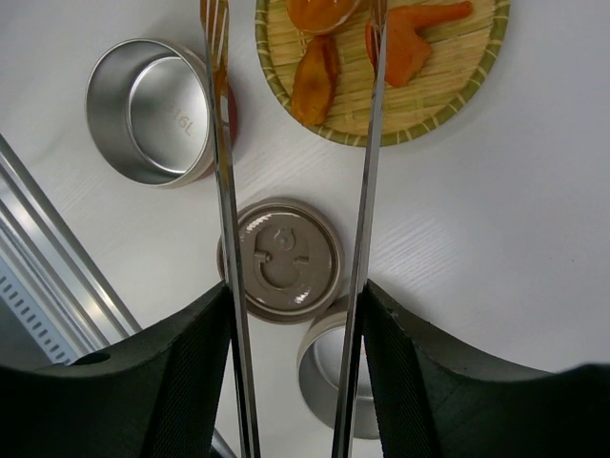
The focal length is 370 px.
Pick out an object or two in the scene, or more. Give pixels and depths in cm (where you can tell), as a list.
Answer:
- red band (233, 118)
- round yellow woven plate (448, 86): 26.9 cm

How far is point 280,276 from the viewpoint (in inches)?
13.76

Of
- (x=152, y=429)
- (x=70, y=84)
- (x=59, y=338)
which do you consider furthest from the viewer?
(x=59, y=338)

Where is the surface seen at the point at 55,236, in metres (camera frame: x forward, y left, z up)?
(0.401, 0.271, -0.004)

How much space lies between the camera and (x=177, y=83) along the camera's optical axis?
328mm

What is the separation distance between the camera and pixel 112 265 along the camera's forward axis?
0.40 meters

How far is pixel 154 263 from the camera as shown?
1.254 feet

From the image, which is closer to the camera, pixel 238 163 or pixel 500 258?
pixel 500 258

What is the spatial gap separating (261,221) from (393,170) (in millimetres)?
123

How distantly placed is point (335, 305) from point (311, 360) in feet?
0.20

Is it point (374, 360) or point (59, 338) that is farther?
point (59, 338)

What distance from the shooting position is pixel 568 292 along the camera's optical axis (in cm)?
30.0

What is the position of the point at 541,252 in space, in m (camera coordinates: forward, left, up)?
(0.297, -0.190, -0.016)

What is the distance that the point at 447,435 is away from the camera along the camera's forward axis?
0.204 ft

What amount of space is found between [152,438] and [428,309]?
0.30 metres

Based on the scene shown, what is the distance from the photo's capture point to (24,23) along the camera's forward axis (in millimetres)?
349

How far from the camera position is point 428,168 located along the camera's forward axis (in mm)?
301

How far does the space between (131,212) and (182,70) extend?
0.15m
